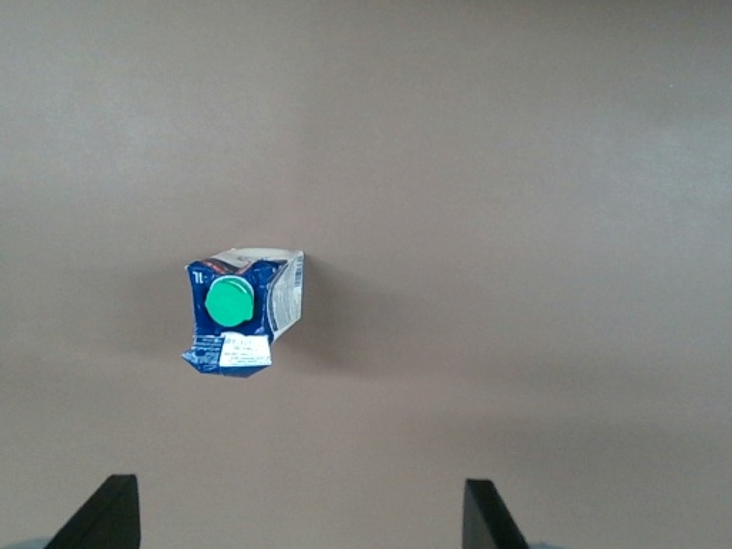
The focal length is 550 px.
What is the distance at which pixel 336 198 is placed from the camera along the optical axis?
559 mm

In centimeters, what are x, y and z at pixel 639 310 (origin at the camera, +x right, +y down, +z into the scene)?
(28.3, 3.7, 57.9)

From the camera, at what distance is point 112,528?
0.128 m

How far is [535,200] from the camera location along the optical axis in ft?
1.852

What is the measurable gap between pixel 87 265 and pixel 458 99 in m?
0.413

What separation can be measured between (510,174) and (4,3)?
525mm

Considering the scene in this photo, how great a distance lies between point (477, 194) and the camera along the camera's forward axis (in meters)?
0.562

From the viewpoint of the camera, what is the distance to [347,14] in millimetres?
540

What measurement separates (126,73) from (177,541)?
0.500 m

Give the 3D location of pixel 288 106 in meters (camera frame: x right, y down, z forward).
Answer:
(-0.077, -0.166, 0.548)

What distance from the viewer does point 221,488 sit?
0.588 meters

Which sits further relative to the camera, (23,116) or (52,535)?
(52,535)

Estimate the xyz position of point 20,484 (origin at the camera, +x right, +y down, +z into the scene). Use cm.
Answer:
(-38.1, 23.2, 58.2)

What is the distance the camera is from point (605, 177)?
56.4 centimetres

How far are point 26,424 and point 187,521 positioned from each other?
8.05 inches

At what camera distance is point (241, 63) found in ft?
1.779

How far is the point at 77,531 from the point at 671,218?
598 millimetres

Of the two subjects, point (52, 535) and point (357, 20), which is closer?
point (357, 20)

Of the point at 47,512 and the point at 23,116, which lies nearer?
the point at 23,116

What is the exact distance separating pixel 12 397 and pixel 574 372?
0.601 m

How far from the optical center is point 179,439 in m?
0.581
